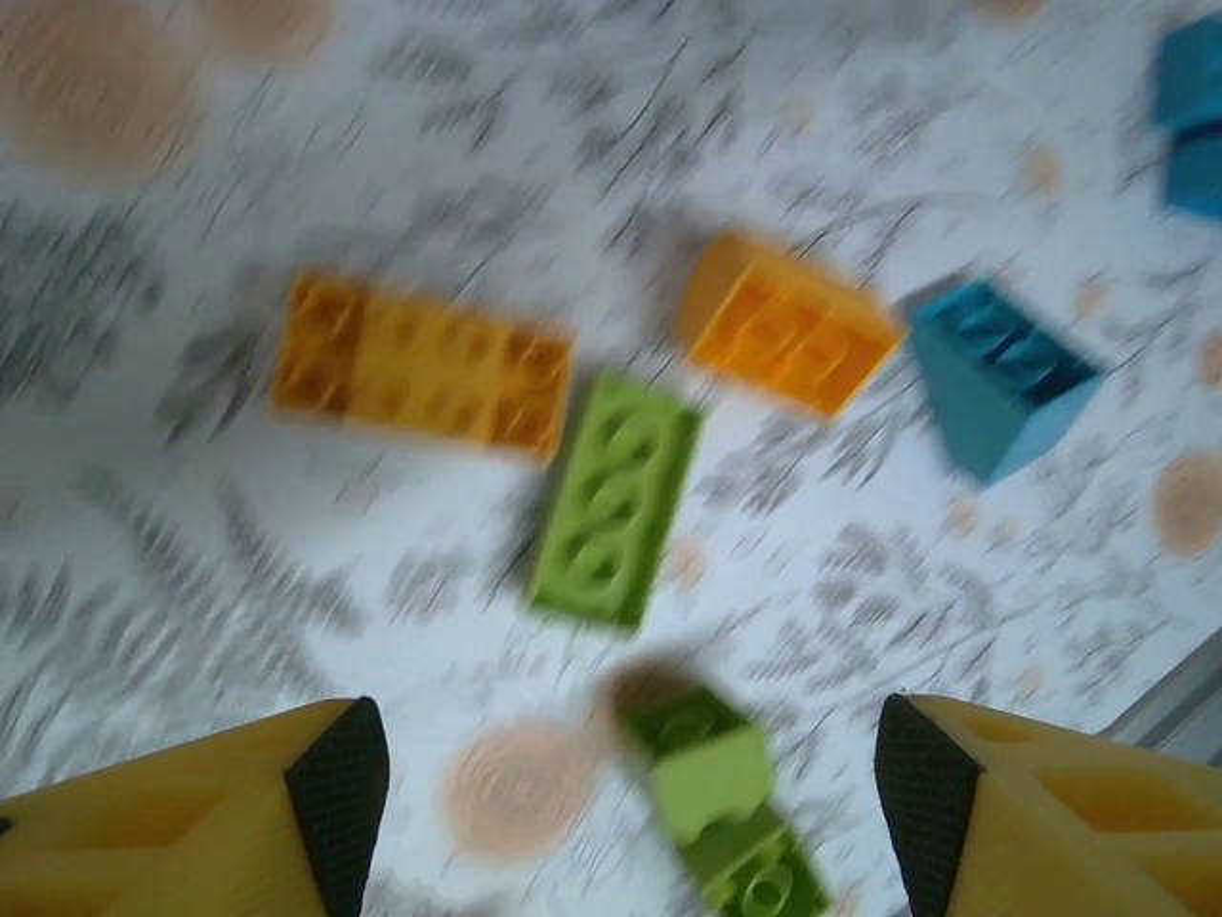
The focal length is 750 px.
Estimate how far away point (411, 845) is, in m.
0.191
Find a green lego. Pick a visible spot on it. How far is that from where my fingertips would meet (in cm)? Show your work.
Where the fingertips would meet: at (631, 732), depth ≈ 9.4 cm
Green lego: at (617, 497), depth ≈ 19.4 cm
Forward = object depth − fingertip depth = 19.4 − 9.4 = 10.0 cm
Right of the fingertips ≈ -0.2 cm
Down from the fingertips ≈ -2.4 cm
Distance = √(forward² + right² + down²) = √(10.0² + (-0.2)² + (-2.4)²) = 10.3 cm
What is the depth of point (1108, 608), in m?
0.265
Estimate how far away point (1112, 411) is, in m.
0.260
